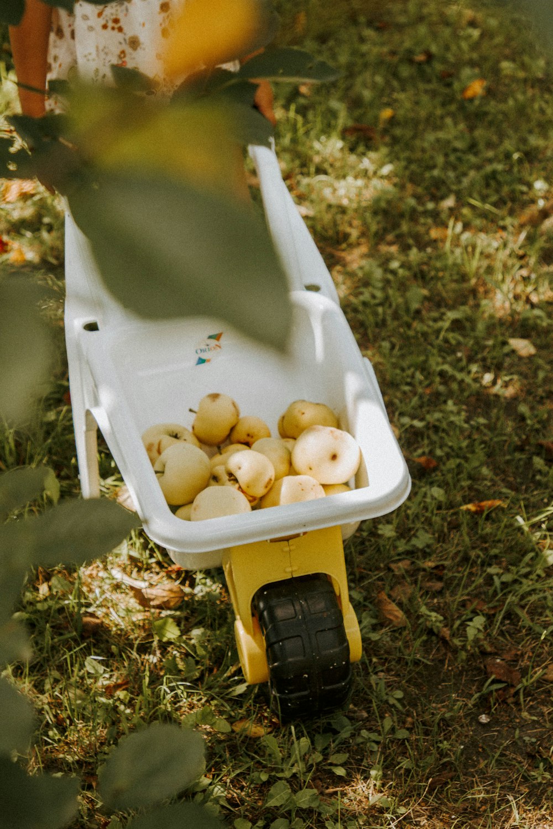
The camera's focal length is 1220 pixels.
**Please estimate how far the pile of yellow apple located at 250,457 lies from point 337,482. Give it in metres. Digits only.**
0.10

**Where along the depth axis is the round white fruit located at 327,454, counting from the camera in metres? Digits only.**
1.29

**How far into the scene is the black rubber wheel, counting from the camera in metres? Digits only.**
1.23

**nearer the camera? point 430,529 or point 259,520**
point 259,520

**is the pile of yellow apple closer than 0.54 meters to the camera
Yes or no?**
No

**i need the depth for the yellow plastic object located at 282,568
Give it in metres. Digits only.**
1.27

